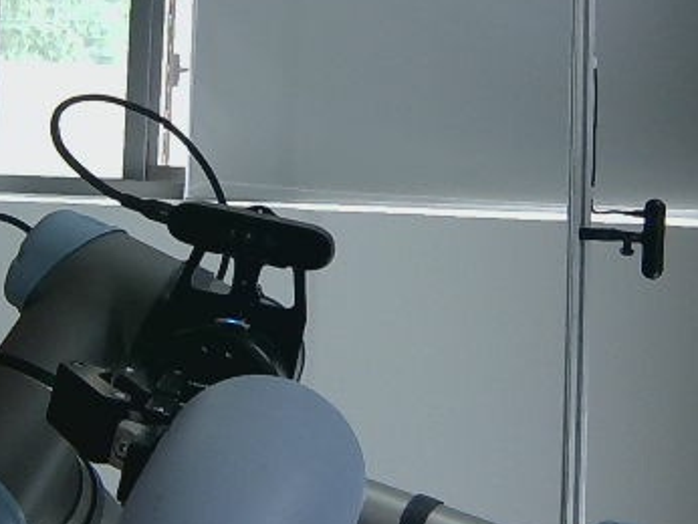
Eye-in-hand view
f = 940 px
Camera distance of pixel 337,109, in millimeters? Somewhere near 2514 millimeters.
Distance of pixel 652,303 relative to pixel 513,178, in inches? Somewhere around 21.0 inches.
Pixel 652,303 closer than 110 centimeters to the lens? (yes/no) No
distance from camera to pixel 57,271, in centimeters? Estimated at 58.5 centimeters.
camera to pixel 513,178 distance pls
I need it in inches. Approximately 101.3 inches.
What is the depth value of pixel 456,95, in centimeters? The camera is 254.2 centimeters from pixel 456,95.
